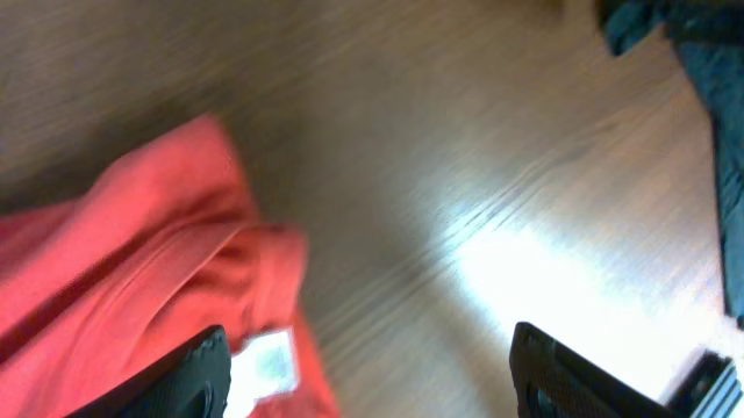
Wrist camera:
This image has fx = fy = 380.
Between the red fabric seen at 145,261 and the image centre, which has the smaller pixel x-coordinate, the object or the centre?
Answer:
the object
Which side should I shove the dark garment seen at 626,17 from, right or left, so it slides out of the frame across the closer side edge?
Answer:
left
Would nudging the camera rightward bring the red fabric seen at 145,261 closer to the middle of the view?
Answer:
no
